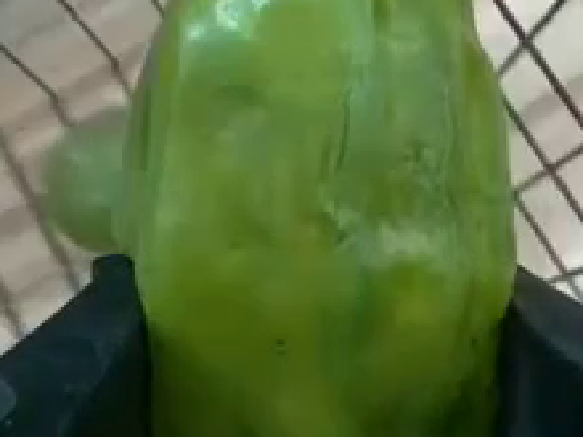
**what is distance between pixel (x=215, y=284) and the long glossy green pepper-shaped toy seen at (x=314, y=165)**
15 mm

**How far is pixel (x=83, y=271) from me, looking through this camera?**
301 mm

**From the camera's point of view, which is nearer: the long glossy green pepper-shaped toy seen at (x=314, y=165) or pixel (x=6, y=11)?**
the long glossy green pepper-shaped toy seen at (x=314, y=165)

**Q: distance between pixel (x=488, y=311) and pixel (x=555, y=22)?**
233 mm

**Checking: how far is pixel (x=125, y=398) from my camera right now?**
83 mm

**Of pixel (x=488, y=311) and pixel (x=555, y=22), which has the smaller depth?**
pixel (x=488, y=311)

**How far away does pixel (x=215, y=284) sit from the point where this was shot?**
85 mm

